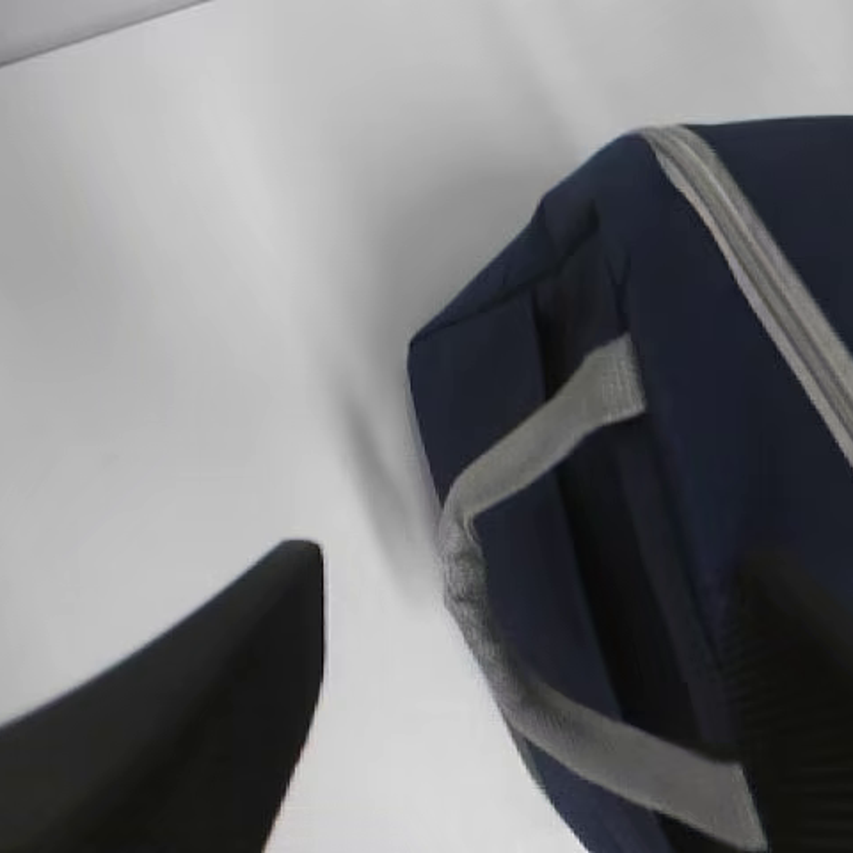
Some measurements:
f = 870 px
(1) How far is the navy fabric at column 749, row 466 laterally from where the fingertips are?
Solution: For the navy fabric at column 749, row 466: 4.8 centimeters right.
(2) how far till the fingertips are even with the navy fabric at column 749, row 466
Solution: Roughly 7.1 centimeters ahead of the tips.
